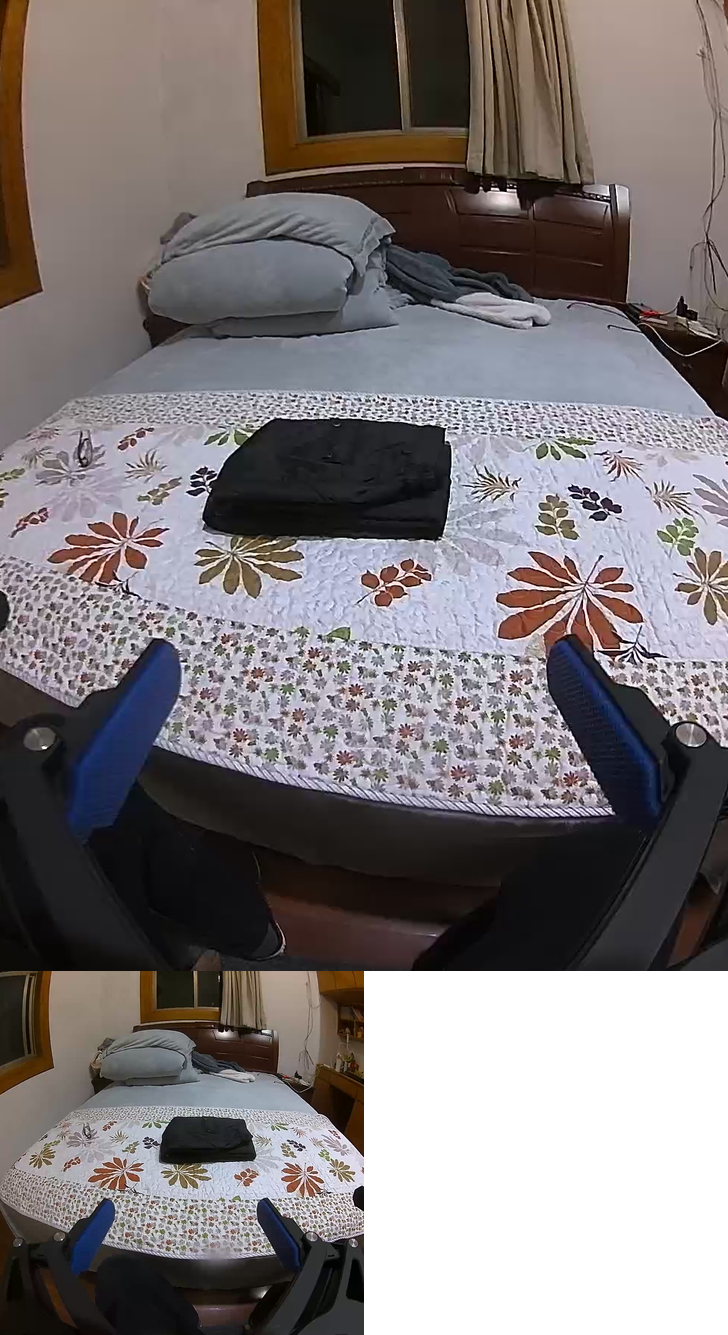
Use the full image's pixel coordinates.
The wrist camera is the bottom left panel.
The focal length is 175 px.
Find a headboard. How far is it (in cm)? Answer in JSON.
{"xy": [244, 1047], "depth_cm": 174.8}
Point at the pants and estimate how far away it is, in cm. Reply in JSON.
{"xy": [207, 1140], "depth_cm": 57.1}
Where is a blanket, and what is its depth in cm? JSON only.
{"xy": [220, 1067], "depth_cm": 154.0}
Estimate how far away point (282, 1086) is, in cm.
143.9
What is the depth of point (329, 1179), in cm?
45.2
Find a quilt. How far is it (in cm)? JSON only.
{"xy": [270, 1176], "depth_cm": 50.3}
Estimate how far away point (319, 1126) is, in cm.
76.5
